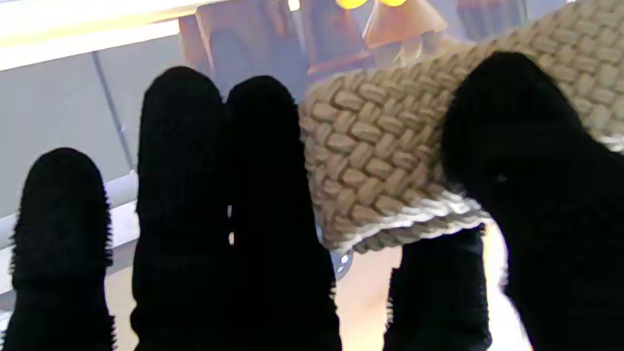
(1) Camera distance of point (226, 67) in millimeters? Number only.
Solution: 379
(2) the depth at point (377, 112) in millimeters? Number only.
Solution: 96
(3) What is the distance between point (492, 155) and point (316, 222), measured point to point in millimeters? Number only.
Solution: 39
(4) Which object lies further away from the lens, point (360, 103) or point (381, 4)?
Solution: point (381, 4)
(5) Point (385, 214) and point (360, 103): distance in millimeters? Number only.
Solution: 22
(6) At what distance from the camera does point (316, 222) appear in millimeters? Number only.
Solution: 102
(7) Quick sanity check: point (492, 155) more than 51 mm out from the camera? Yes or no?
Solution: Yes.
